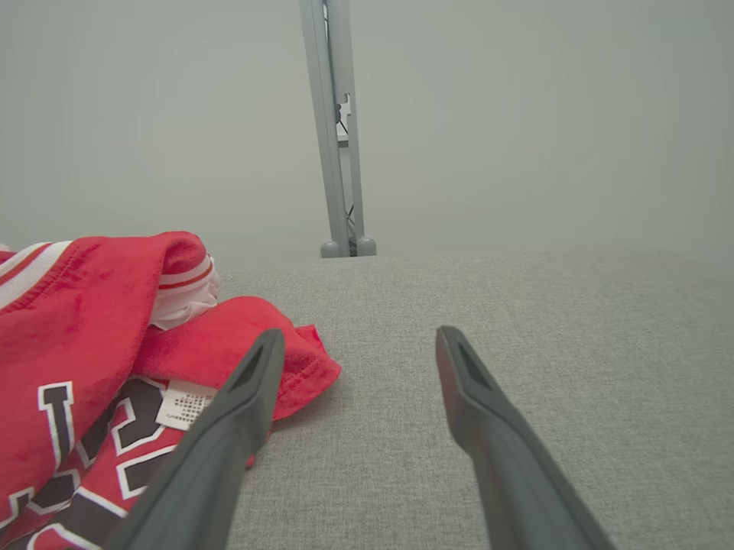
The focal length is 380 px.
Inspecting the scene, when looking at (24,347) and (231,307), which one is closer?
(24,347)

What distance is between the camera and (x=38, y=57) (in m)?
0.584

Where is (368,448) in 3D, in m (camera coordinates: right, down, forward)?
(0.000, 0.096, 0.208)

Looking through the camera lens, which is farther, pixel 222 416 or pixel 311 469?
pixel 311 469

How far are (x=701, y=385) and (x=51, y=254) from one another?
397 millimetres

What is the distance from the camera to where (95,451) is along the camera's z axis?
0.588ft

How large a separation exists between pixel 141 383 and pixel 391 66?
23.72 inches

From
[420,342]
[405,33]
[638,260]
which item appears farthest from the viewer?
[405,33]

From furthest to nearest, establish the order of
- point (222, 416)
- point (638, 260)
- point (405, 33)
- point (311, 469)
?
point (405, 33) > point (638, 260) > point (311, 469) > point (222, 416)

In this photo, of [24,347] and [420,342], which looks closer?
[24,347]

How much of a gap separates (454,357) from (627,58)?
29.54 inches

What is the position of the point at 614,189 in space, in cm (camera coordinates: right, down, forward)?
(46.9, -16.3, 72.6)

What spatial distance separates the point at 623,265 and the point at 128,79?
0.765m

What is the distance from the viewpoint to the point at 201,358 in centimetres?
19.6

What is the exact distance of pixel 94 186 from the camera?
69.0 centimetres

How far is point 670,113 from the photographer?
0.654 metres

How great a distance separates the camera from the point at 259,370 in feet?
0.290

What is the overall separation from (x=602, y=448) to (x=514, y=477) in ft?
0.603

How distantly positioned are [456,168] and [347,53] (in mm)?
273

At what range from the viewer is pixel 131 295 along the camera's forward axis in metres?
0.189

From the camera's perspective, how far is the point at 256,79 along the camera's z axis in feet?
2.031

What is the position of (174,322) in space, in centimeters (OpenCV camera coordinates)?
(-11.3, 2.8, 21.8)

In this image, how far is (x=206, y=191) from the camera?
703mm
